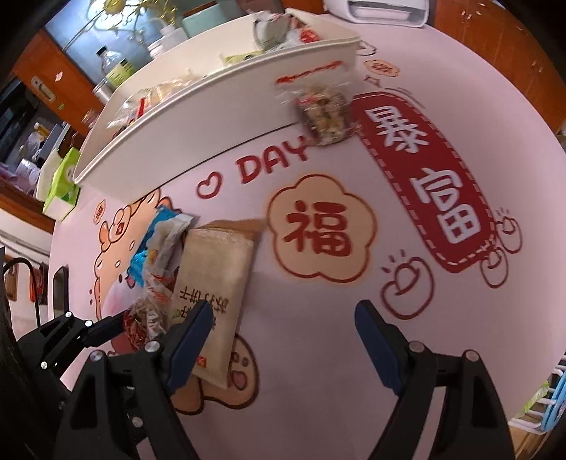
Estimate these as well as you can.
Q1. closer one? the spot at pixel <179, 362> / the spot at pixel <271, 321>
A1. the spot at pixel <179, 362>

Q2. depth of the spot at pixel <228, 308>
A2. 142 mm

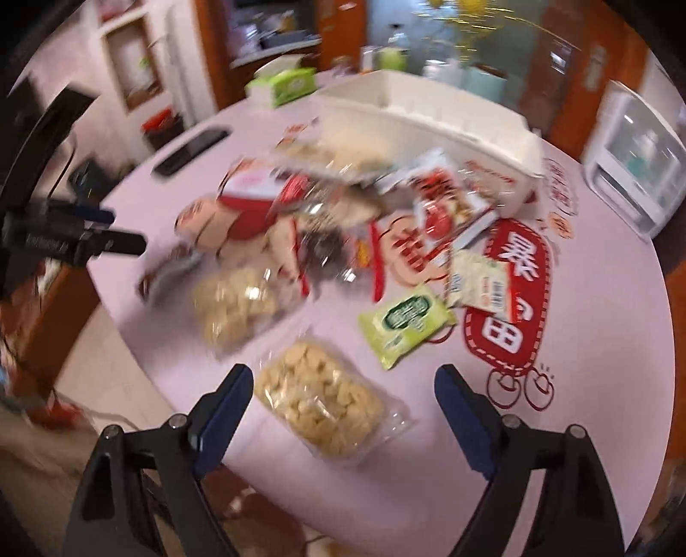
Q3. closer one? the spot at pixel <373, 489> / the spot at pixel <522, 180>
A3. the spot at pixel <373, 489>

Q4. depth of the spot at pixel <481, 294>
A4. 214 mm

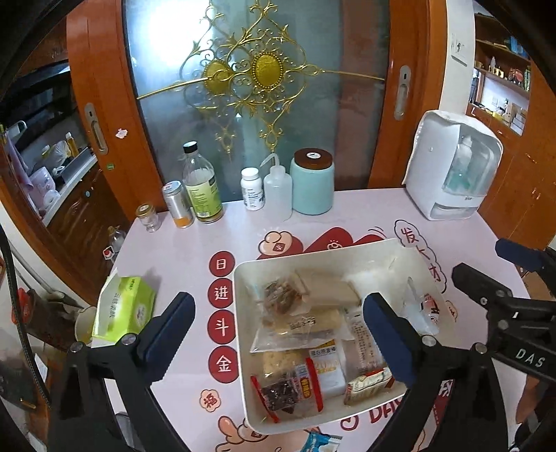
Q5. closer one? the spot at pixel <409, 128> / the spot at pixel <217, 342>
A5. the spot at pixel <217, 342>

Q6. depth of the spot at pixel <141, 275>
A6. 402 mm

